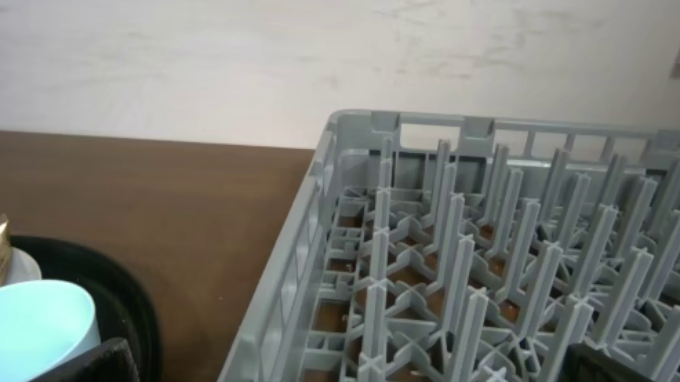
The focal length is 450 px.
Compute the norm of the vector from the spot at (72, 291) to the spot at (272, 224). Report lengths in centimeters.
24.5 centimetres
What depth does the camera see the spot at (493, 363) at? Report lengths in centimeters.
28.7 centimetres
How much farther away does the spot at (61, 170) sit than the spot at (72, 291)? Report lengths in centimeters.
33.2 centimetres
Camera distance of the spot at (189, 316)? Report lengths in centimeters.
34.8 centimetres
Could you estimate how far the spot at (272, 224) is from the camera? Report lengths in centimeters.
47.1 centimetres
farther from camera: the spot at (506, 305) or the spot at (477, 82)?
the spot at (477, 82)
